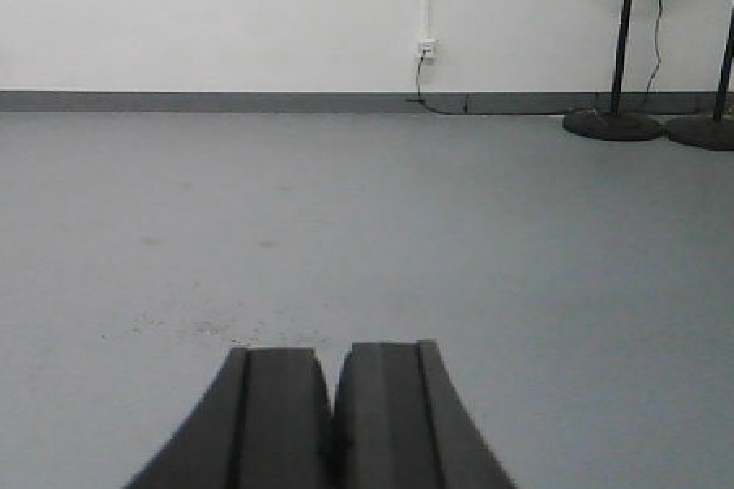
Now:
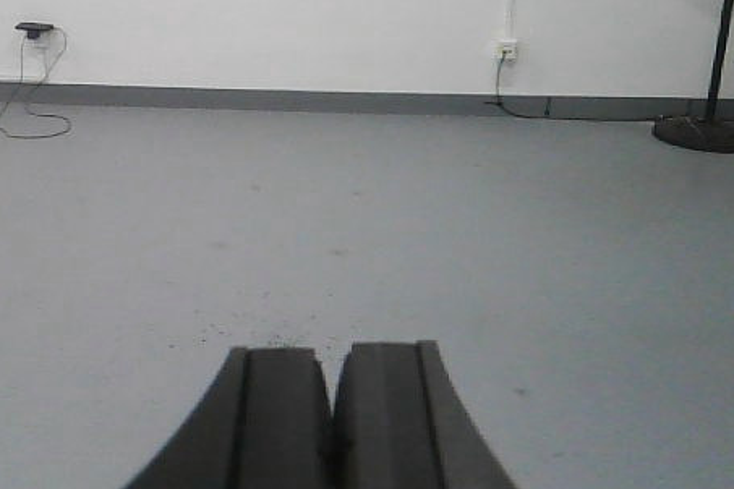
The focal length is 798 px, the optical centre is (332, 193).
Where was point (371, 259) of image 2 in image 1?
[298, 249]
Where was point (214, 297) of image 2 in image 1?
[146, 289]
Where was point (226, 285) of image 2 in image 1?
[157, 279]
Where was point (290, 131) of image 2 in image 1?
[219, 132]
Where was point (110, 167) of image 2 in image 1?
[39, 170]
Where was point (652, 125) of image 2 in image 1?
[562, 118]
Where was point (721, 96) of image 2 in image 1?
[624, 89]
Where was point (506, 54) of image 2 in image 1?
[425, 53]
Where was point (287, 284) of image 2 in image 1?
[217, 275]
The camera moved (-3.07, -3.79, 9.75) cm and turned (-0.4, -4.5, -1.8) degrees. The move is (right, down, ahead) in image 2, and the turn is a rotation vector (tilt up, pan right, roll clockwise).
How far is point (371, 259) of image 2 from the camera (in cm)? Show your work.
Match in image 1: (298, 249)
Lens distortion: small
Corrected for the turn = (298, 249) rotated by (0.4, 4.5, 1.8) degrees = (359, 243)
Shift in y = 243 − 259 = -16 px
Pixels from centre = 243 − 193 = 50 px
Depth = (focal length × move down − pixels from centre × move ahead) ÷ shift = (798 × (-3.79) − 50 × 9.75) ÷ (-16) = (-3024.42 − 487.5) ÷ (-16) = -3511.92 ÷ (-16) = 219.5 cm
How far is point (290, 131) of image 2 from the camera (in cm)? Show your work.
Match in image 1: (219, 132)
Lens distortion: small
Corrected for the turn = (219, 132) rotated by (0.4, 4.5, 1.8) degrees = (284, 124)
Shift in y = 124 − 131 = -7 px, too small to triangulate
Depth ≈ 328.5 cm
